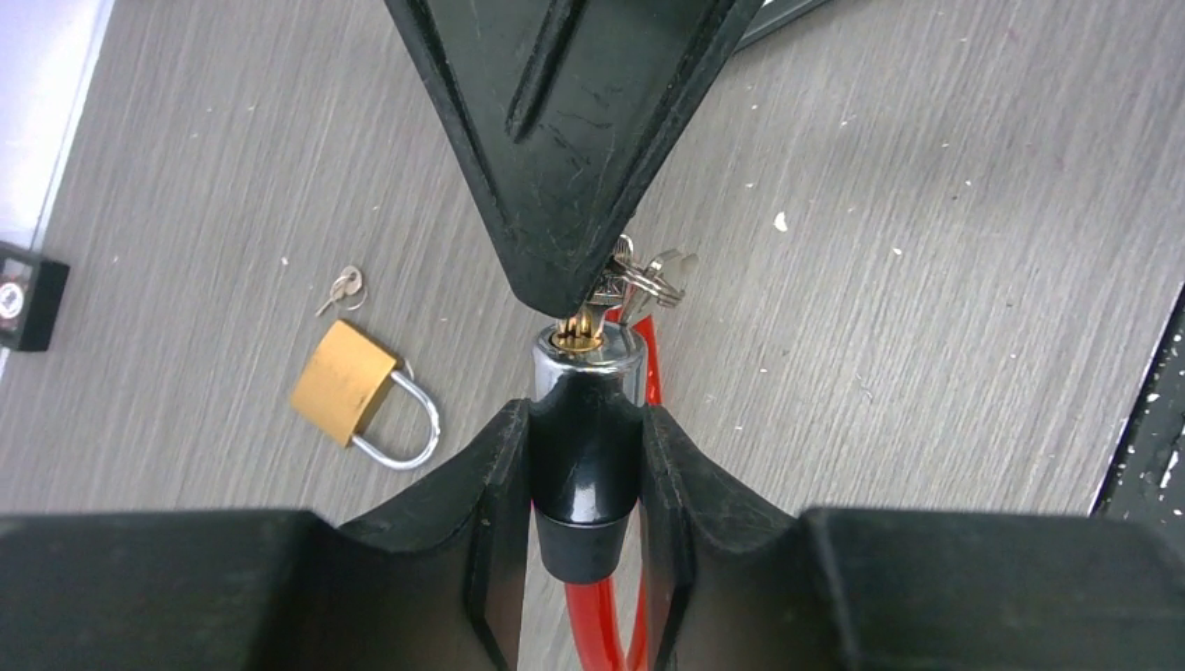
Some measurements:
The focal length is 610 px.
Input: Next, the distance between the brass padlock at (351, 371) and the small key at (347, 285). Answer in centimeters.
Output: 5.9 cm.
